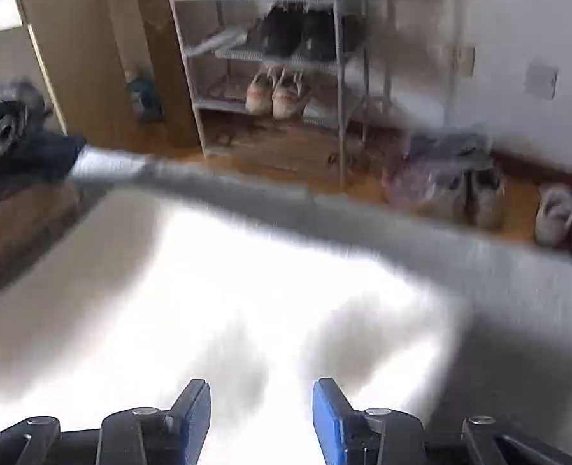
**Question:** Please determine how far apart pixel (407,326) and pixel (179,92) are. Measure in inches. Just the number.
**Answer:** 53.1

**Question:** I'm wondering how far pixel (357,315) is from pixel (423,18). Measure in inches. Just the number.
**Answer:** 44.7

**Question:** Need depth of pixel (357,315) from the camera. Measure in inches. Just the number.
**Answer:** 9.1

